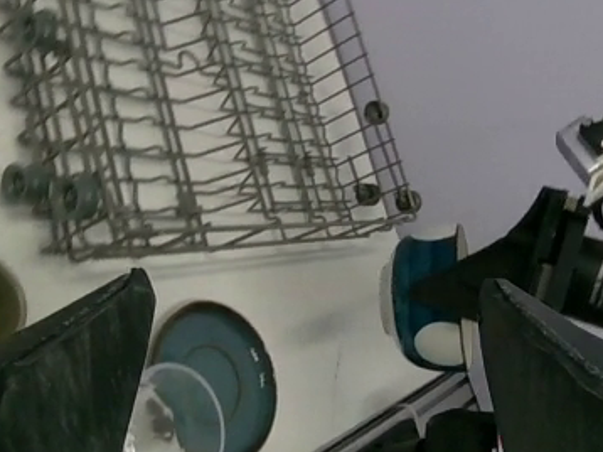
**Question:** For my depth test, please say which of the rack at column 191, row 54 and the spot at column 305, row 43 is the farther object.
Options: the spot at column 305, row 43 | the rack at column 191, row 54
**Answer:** the spot at column 305, row 43

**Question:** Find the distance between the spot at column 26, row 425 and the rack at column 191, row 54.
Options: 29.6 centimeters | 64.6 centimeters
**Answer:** 64.6 centimeters

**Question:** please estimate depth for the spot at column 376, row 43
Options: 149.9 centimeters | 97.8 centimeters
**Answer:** 97.8 centimeters

